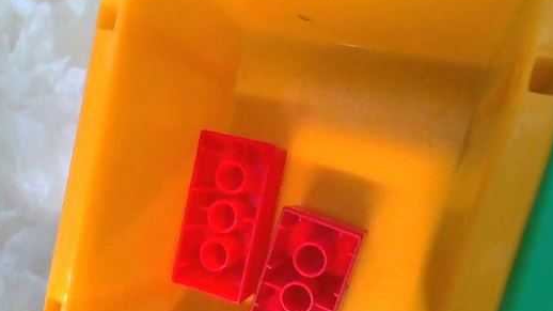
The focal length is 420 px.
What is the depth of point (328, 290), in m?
0.157
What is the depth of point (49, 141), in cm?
22.8
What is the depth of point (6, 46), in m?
0.236
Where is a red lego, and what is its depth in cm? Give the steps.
Pixel: (315, 249)
Edges: (260, 284), (335, 310)
Apparent size = √((335 − 260)² + (310 − 284)²) = 79 px
True size ≈ 3.0 cm
Distance = focal length × true size / apparent size = 420 × 3.0 / 79 = 15.9 cm
